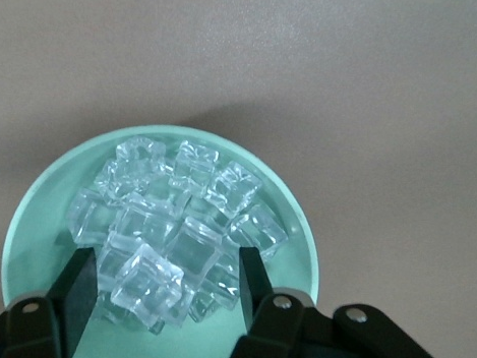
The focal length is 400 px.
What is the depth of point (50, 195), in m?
0.178
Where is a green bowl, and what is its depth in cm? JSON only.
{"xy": [40, 247], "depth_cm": 18.3}
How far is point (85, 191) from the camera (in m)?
0.190
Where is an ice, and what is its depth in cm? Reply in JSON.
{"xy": [232, 189], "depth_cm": 17.8}
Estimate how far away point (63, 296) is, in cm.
12.0
